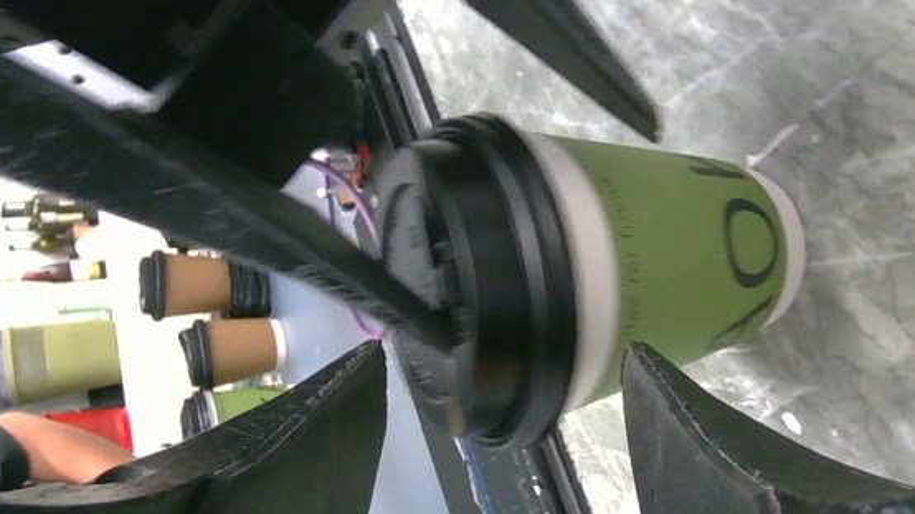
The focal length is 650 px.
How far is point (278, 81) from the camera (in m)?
0.166
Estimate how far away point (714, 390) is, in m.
0.253
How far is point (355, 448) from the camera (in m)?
0.120
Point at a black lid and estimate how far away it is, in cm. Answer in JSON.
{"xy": [469, 215], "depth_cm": 14.5}
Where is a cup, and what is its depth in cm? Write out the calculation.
Position in the image: (227, 351)
Edges: (226, 320), (243, 378)
Size in pixels = √((243 - 226)² + (378 - 320)²) = 60 px
Real size ≈ 7.2 cm
Distance from the camera = focal length × real size / size in pixels = 650 × 7.2 / 60 = 78.0 cm
